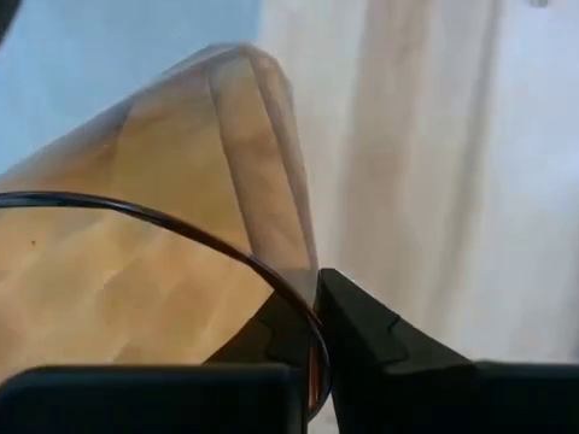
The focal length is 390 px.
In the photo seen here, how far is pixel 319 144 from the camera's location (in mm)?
281

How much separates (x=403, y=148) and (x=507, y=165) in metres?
0.08

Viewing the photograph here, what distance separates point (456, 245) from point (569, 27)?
0.18m

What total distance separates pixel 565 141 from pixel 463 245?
0.11 metres

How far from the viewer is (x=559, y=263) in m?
0.32

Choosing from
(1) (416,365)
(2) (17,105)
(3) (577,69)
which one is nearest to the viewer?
(1) (416,365)

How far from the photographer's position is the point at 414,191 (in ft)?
0.97

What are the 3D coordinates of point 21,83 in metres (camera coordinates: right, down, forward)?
(-0.179, -0.089, 0.255)

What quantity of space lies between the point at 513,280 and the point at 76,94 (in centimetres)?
35.5

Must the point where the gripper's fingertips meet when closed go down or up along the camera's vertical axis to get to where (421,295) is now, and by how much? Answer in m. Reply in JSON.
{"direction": "down", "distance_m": 0.042}

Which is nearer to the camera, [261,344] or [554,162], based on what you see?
[261,344]

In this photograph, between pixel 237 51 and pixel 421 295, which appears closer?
pixel 237 51

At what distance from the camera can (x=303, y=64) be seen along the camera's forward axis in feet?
0.90

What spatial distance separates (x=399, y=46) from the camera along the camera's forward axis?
0.912 ft

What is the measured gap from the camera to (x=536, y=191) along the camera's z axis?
307 mm

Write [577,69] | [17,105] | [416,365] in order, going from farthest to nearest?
1. [577,69]
2. [17,105]
3. [416,365]

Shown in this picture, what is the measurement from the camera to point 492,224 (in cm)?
30.7

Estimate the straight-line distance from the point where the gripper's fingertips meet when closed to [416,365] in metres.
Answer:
0.05

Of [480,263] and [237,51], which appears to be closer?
[237,51]

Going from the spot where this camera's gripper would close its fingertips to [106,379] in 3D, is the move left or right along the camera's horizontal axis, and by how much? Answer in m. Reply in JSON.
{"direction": "left", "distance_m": 0.024}

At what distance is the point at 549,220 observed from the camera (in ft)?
1.02

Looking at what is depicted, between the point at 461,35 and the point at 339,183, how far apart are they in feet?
0.45

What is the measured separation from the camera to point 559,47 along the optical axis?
29.1 centimetres

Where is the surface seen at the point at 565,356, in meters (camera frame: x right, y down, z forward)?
(0.235, 0.119, 0.334)

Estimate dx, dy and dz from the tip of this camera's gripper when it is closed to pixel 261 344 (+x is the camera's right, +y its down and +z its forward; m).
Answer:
(-0.012, 0.001, -0.045)

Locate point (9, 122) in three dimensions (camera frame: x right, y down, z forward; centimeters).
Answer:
(-18.9, -6.4, 25.7)

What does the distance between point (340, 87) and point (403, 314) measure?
18.0 cm
